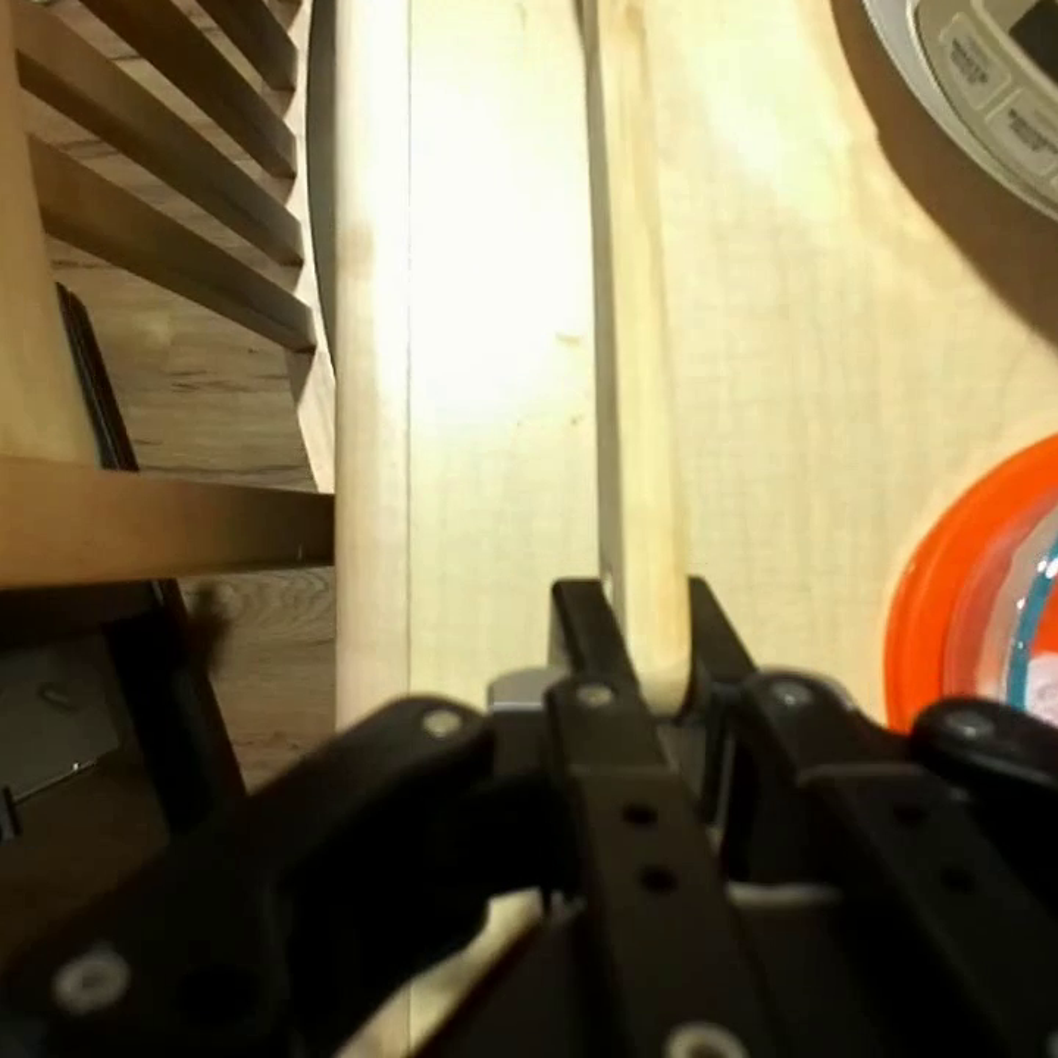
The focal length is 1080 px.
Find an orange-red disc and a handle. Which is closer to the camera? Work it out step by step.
Orange-red disc: pixel (1026, 475), depth ≈ 33.7 cm
Handle: pixel (648, 368), depth ≈ 16.6 cm
Comparison: 16.6 < 33.7
Closer to the camera: handle
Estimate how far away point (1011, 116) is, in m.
0.282
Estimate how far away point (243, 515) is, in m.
0.392
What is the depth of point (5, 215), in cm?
27.8
